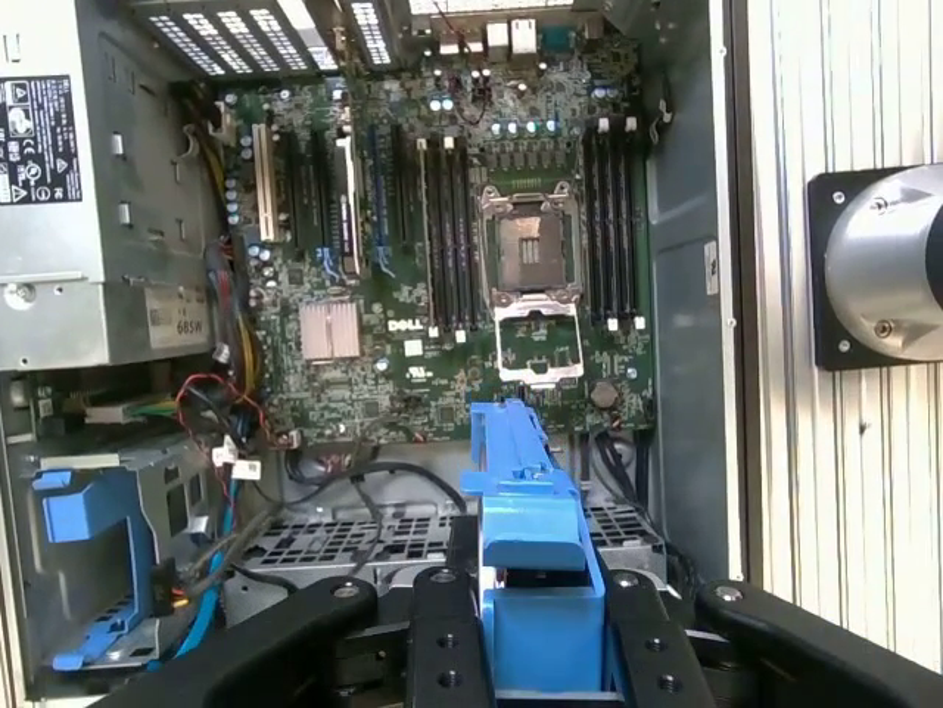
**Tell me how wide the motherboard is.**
About 31.0 centimetres across.

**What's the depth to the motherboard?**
Its depth is about 44.9 centimetres.

